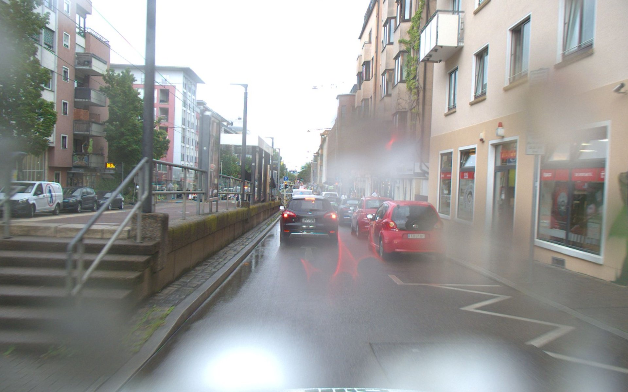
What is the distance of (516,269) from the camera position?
36.8ft

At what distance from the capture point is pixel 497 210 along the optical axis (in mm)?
16357

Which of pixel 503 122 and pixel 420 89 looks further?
pixel 420 89

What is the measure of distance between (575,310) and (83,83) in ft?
168

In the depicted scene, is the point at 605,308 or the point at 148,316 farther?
the point at 605,308

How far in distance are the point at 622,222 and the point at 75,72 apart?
47538 millimetres

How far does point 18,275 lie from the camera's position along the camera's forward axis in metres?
5.84

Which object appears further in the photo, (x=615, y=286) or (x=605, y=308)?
(x=615, y=286)

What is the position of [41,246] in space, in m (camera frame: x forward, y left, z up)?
(6.44, 3.39, -0.62)

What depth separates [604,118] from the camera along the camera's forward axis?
402 inches

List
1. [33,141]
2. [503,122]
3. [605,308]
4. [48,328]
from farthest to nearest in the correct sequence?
[33,141] > [503,122] > [605,308] > [48,328]

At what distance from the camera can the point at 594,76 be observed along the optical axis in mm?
10644

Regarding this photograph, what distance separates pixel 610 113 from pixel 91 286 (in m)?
9.44

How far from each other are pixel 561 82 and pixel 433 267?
4947 mm

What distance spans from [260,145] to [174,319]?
16.0m

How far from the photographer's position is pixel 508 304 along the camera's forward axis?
7926mm

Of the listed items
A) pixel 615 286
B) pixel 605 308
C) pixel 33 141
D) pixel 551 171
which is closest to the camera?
pixel 605 308

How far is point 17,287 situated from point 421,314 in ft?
15.9

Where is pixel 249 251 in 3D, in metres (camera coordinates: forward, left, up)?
(13.31, 1.76, -1.42)

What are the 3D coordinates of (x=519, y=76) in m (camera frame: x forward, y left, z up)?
(14.66, -5.56, 3.09)

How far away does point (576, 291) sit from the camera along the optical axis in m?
8.68

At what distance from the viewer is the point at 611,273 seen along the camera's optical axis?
9.80 meters

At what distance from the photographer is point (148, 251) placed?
650cm
